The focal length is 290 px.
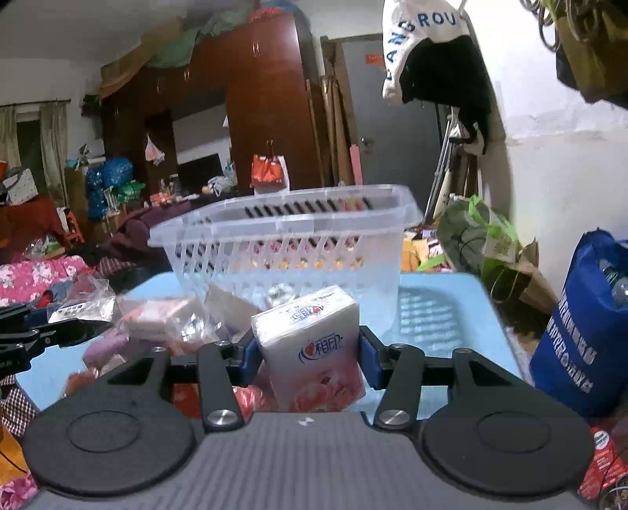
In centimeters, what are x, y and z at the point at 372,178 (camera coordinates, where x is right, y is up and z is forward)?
(57.9, 78.5, 263.8)

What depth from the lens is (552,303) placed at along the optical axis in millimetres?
508

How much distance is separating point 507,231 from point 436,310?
0.670m

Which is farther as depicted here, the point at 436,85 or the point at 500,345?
the point at 436,85

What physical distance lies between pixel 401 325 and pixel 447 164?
1.719 metres

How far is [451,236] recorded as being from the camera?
96.0cm

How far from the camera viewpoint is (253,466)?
0.043 metres

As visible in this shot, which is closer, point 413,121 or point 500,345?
point 500,345

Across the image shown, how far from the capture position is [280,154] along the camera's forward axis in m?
2.441

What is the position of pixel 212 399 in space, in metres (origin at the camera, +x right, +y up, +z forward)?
(-0.024, -0.033, 0.063)

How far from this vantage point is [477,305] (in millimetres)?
304

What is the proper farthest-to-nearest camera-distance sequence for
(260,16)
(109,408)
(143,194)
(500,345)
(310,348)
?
1. (143,194)
2. (260,16)
3. (500,345)
4. (310,348)
5. (109,408)

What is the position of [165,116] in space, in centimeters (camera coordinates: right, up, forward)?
(-167.2, 168.7, 278.5)

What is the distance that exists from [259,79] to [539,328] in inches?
105.02

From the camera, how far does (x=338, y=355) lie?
12.4cm

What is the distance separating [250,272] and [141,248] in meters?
0.955

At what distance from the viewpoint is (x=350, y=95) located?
2.402 m

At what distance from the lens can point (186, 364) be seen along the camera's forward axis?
0.284 ft

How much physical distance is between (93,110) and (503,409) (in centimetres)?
464.8

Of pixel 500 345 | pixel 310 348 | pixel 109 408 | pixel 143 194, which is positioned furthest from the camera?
pixel 143 194

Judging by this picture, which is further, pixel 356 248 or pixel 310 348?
pixel 356 248

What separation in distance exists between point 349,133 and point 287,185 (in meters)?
0.830

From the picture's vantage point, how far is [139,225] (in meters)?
1.063
